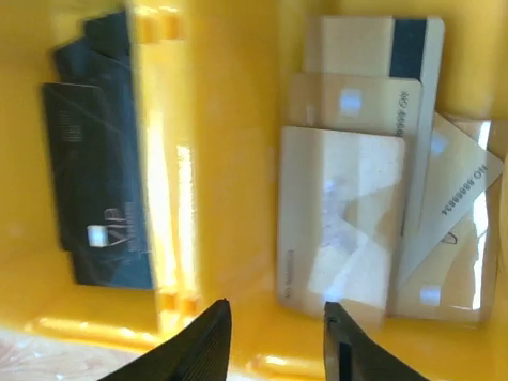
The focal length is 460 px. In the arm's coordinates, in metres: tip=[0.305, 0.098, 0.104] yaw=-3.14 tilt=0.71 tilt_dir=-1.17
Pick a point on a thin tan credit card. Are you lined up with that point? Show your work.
Thin tan credit card: pixel (342, 166)
Going straight down, the gripper lands at: (330, 264)
Error right in the picture ≈ 0.005 m
Error up in the picture ≈ 0.044 m
Picture right, in the arm's axes = (cos(yaw), sin(yaw)) = (cos(-3.14), sin(-3.14)) = (-1.000, -0.002)
Picture up, in the arm's axes = (-sin(yaw), cos(yaw)) = (0.002, -1.000)
Move = error right · picture right + error up · picture up = 0.005 · (-1.000, -0.002) + 0.044 · (0.002, -1.000) = (-0.005, -0.044) m
Goal = tip + move = (0.305, 0.098) + (-0.005, -0.044) = (0.300, 0.054) m
Distance to move = √((-0.005)² + (-0.044)²) = 0.044 m
Lined up (within 0.02 m)? 0.044 ≥ 0.02, so no
